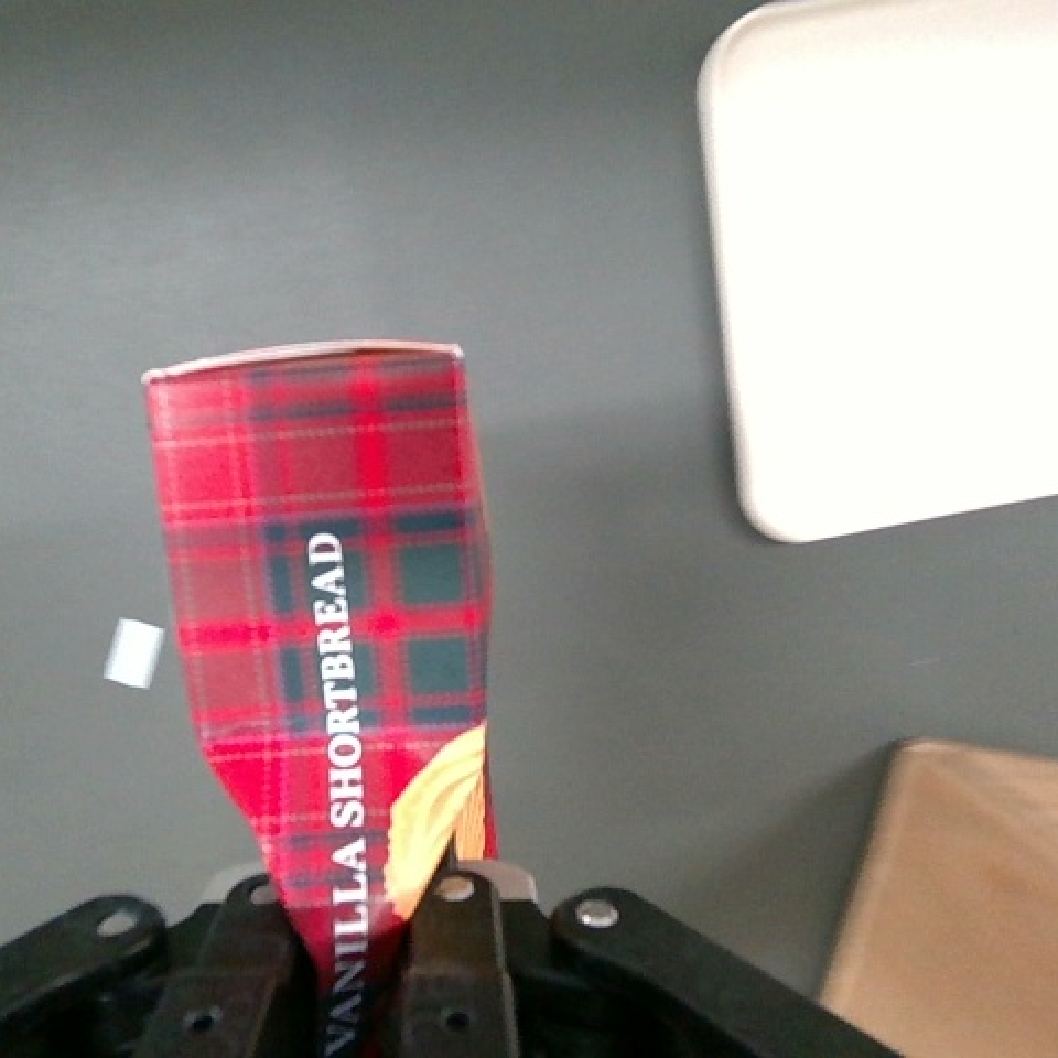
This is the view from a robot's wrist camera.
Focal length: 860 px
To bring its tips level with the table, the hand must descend three hundred three millimetres.
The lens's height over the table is four hundred fifty-one millimetres.
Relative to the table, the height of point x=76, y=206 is zero millimetres.
